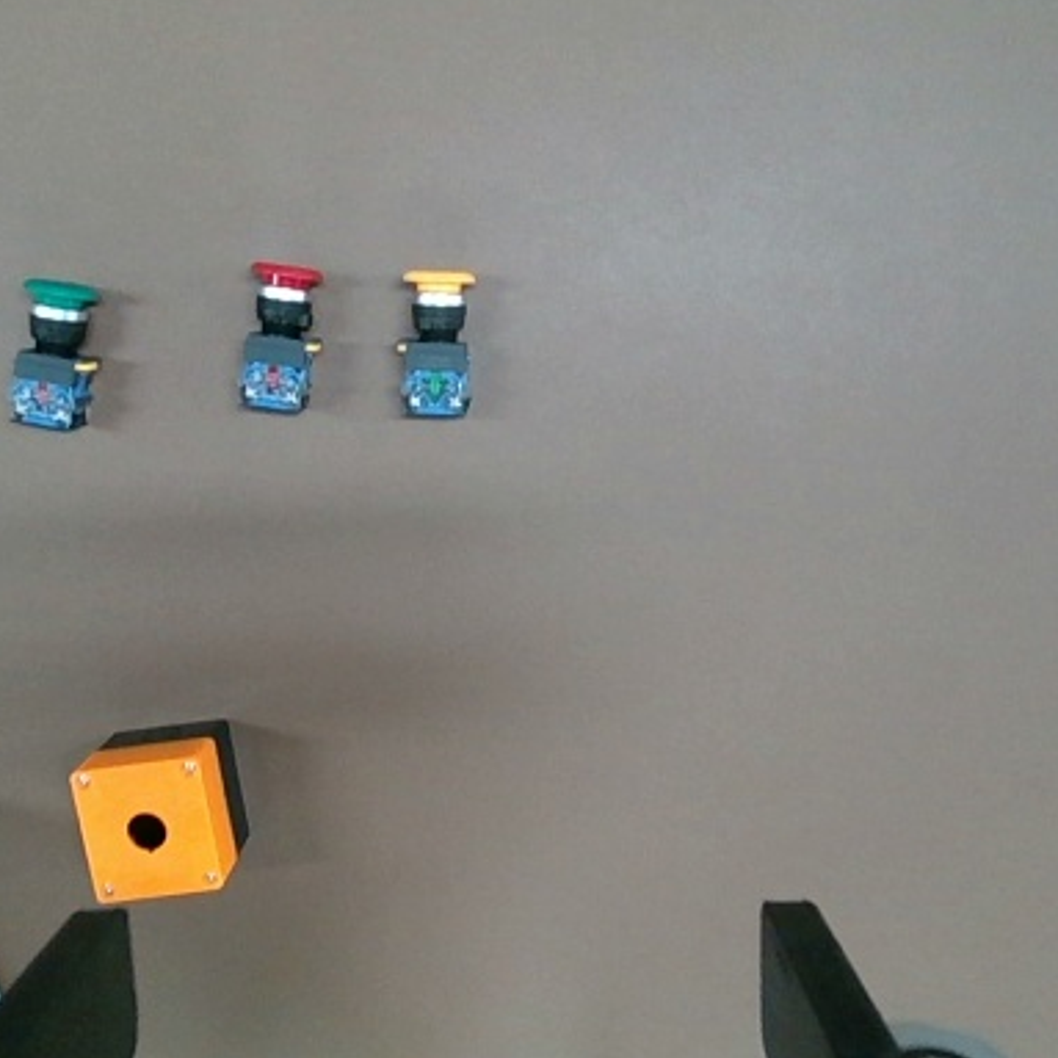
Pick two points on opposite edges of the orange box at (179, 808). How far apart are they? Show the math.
Physical span ~ 8.7 cm
Opposite edges: (82, 828), (242, 796)
Apparent span = sqrt((242 - 82)**2 + (828 - 796)**2) = 163 px
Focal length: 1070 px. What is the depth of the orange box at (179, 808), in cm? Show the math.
Depth = focal length * physical span / apparent span = 1070 * 8.7 / 163 = 57.1 cm
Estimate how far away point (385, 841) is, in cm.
64.7
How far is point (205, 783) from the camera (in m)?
0.578
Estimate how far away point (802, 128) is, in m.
0.576
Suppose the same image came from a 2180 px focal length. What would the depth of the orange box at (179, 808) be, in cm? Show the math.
Depth = focal length * physical span / apparent span = 2180 * 8.7 / 163 = 116.4 cm
